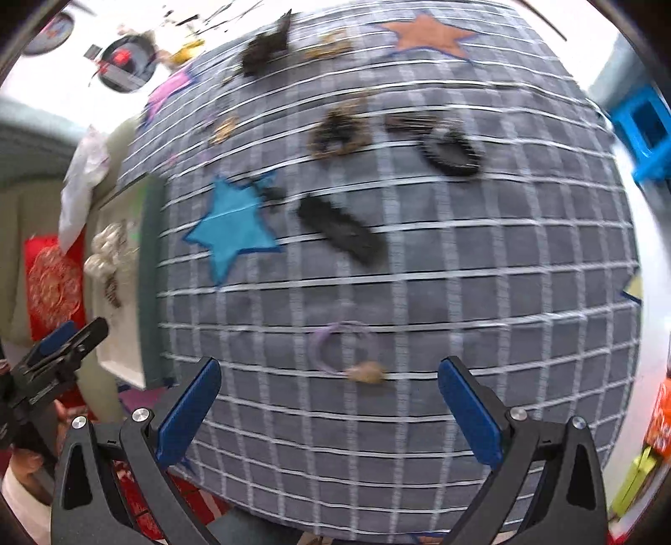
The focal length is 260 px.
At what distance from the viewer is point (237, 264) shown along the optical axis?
0.799 feet

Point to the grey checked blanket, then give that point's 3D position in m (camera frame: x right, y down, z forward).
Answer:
(461, 294), at (0.102, 0.006, 0.180)

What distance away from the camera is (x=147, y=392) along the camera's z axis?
0.30 m

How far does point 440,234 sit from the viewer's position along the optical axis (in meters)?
0.19

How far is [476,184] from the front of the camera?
176mm

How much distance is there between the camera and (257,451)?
23.4 centimetres

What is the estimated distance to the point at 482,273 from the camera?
17.5 cm

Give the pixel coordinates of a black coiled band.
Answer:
(453, 153)

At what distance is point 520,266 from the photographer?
6.48 inches

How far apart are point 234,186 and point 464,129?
0.24m

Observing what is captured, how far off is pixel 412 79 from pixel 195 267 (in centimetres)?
31.3

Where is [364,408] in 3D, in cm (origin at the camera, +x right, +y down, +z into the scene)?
(3.0, 10.4, 20.1)

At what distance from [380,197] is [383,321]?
10.1cm

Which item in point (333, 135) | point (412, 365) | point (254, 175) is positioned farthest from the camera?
point (254, 175)

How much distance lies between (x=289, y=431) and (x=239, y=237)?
19.8 centimetres

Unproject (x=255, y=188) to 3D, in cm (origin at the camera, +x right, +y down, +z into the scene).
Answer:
(-7.4, -10.0, 24.1)

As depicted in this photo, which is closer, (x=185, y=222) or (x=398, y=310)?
(x=398, y=310)

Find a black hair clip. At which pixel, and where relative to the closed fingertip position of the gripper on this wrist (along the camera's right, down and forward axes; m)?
(342,235), offset (0.010, -0.078, 0.078)

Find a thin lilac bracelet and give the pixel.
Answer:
(342,348)

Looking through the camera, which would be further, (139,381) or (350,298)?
(139,381)

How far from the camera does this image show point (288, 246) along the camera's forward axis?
22.6 cm
